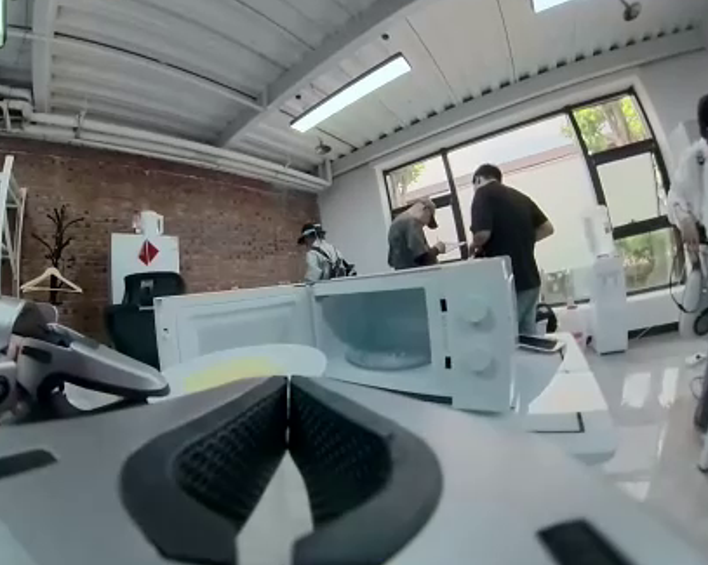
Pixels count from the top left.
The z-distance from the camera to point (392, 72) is 147 cm.
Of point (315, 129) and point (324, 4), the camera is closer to point (324, 4).
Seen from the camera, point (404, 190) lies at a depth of 318 cm.
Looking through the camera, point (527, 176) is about 252 cm away.
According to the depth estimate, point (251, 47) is 128 cm from the camera.
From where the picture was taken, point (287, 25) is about 118 cm away.
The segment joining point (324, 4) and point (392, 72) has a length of 63 cm.
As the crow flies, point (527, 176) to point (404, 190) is 140 cm.
